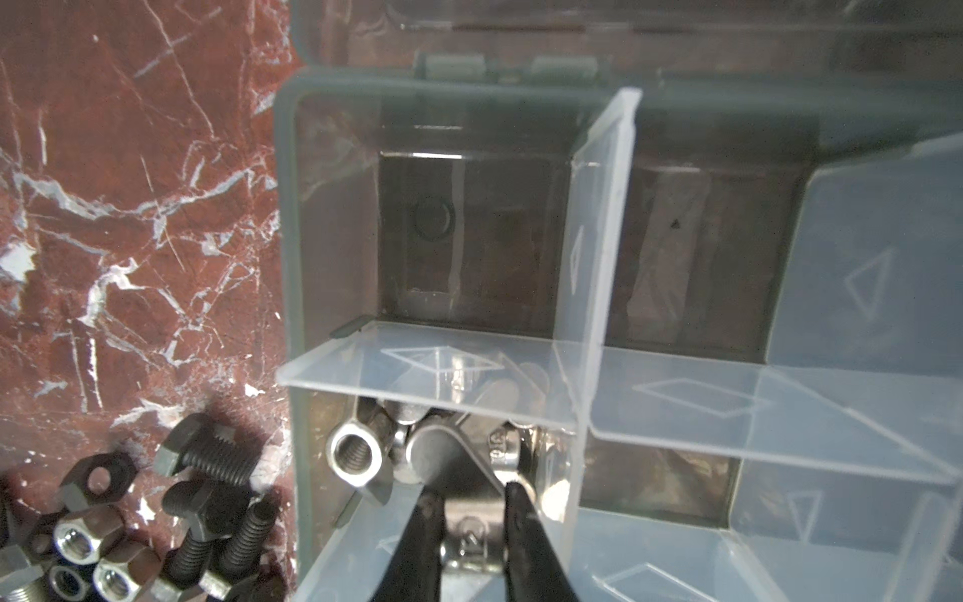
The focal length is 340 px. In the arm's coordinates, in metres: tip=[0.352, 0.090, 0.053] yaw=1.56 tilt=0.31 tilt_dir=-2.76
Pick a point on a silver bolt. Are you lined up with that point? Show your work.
Silver bolt: pixel (468, 539)
Where the gripper would land: (472, 495)
Error right in the picture ≈ 0.001 m
Error up in the picture ≈ 0.002 m
Picture right, in the arm's axes = (cos(yaw), sin(yaw)) = (cos(1.56), sin(1.56)) = (0.011, 1.000)
Picture up, in the arm's axes = (-sin(yaw), cos(yaw)) = (-1.000, 0.011)
Move = error right * picture right + error up * picture up = 0.001 * (0.011, 1.000) + 0.002 * (-1.000, 0.011) = (-0.002, 0.001) m
Goal = tip + move = (0.352, 0.090) + (-0.002, 0.001) = (0.350, 0.091) m
Length of the move = sqrt((-0.002)^2 + 0.001^2) = 0.002 m
Lined up (within 0.02 m)? 0.002 < 0.02, so yes
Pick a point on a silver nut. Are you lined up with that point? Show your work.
Silver nut: pixel (355, 459)
Where the gripper would land: (472, 495)
Error right in the picture ≈ -0.038 m
Error up in the picture ≈ 0.003 m
Picture right, in the arm's axes = (cos(yaw), sin(yaw)) = (cos(1.56), sin(1.56)) = (0.011, 1.000)
Picture up, in the arm's axes = (-sin(yaw), cos(yaw)) = (-1.000, 0.011)
Move = error right * picture right + error up * picture up = -0.038 * (0.011, 1.000) + 0.003 * (-1.000, 0.011) = (-0.003, -0.038) m
Goal = tip + move = (0.352, 0.090) + (-0.003, -0.038) = (0.349, 0.052) m
Length of the move = sqrt((-0.003)^2 + (-0.038)^2) = 0.038 m
Lined up (within 0.02 m)? 0.038 >= 0.02, so no
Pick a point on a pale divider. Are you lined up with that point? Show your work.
Pale divider: pixel (433, 364)
Where the gripper would land: (472, 495)
Error right in the picture ≈ -0.012 m
Error up in the picture ≈ 0.034 m
Picture right, in the arm's axes = (cos(yaw), sin(yaw)) = (cos(1.56), sin(1.56)) = (0.011, 1.000)
Picture up, in the arm's axes = (-sin(yaw), cos(yaw)) = (-1.000, 0.011)
Move = error right * picture right + error up * picture up = -0.012 * (0.011, 1.000) + 0.034 * (-1.000, 0.011) = (-0.034, -0.012) m
Goal = tip + move = (0.352, 0.090) + (-0.034, -0.012) = (0.318, 0.078) m
Length of the move = sqrt((-0.034)^2 + (-0.012)^2) = 0.036 m
Lined up (within 0.02 m)? 0.036 >= 0.02, so no
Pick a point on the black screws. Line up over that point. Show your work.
Black screws: pixel (208, 459)
Where the gripper would land: (472, 495)
Error right in the picture ≈ -0.116 m
Error up in the picture ≈ -0.020 m, ignoring height (the point only appears above the landing spot because of the viewpoint)
Picture right, in the arm's axes = (cos(yaw), sin(yaw)) = (cos(1.56), sin(1.56)) = (0.011, 1.000)
Picture up, in the arm's axes = (-sin(yaw), cos(yaw)) = (-1.000, 0.011)
Move = error right * picture right + error up * picture up = -0.116 * (0.011, 1.000) + (-0.020) * (-1.000, 0.011) = (0.019, -0.116) m
Goal = tip + move = (0.352, 0.090) + (0.019, -0.116) = (0.371, -0.026) m
Length of the move = sqrt(0.019^2 + (-0.116)^2) = 0.118 m
Lined up before moving (within 0.02 m)? 0.118 >= 0.02, so no
